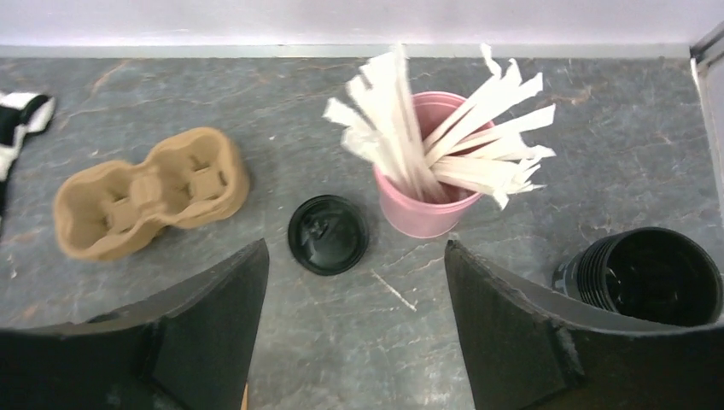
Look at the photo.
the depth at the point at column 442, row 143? 33.9cm
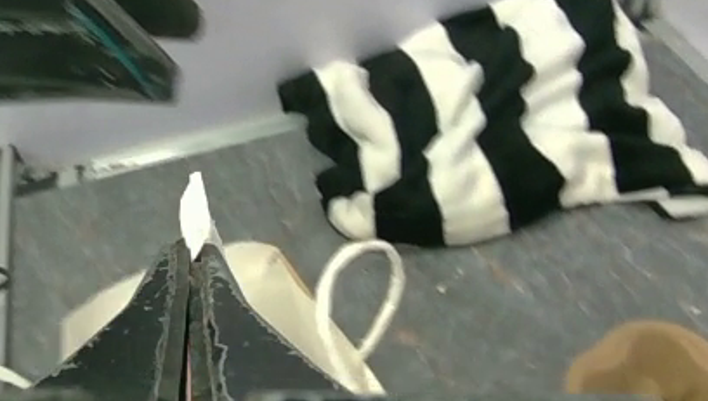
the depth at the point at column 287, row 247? 69.8cm
